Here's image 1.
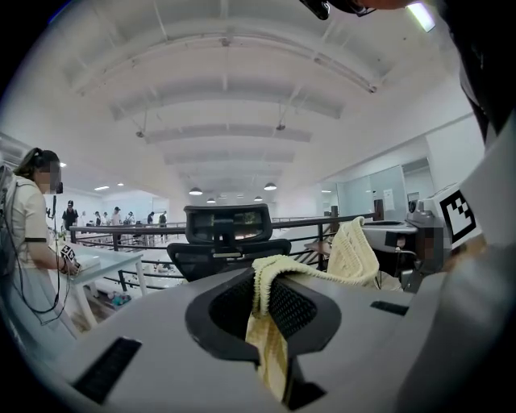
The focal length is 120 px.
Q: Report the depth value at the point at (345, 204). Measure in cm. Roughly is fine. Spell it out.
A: four hundred sixty-eight centimetres
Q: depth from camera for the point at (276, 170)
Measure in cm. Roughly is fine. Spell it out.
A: six hundred fourteen centimetres
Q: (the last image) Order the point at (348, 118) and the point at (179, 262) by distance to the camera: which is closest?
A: the point at (179, 262)
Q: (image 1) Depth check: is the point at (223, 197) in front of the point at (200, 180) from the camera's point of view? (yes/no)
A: no
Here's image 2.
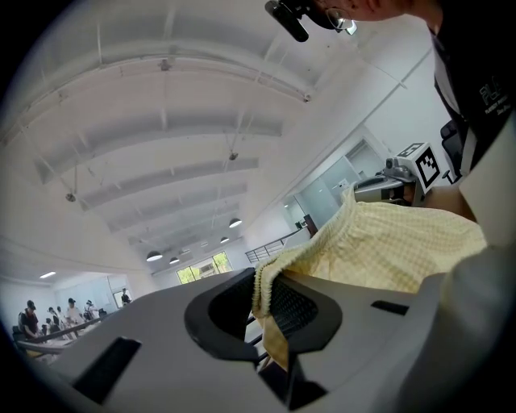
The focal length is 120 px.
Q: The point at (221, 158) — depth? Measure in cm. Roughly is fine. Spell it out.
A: three hundred thirty centimetres
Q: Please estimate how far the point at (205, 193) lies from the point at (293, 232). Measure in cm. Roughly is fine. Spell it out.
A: three hundred sixty-five centimetres
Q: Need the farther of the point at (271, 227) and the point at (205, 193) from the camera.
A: the point at (271, 227)
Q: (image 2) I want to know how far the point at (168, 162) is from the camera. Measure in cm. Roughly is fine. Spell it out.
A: two hundred forty-seven centimetres
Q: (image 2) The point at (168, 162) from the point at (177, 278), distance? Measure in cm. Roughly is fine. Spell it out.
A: six hundred ninety-two centimetres
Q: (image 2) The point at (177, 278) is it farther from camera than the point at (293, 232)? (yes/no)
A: yes
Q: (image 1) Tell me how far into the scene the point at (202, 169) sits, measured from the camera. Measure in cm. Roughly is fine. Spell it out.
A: five hundred forty-one centimetres
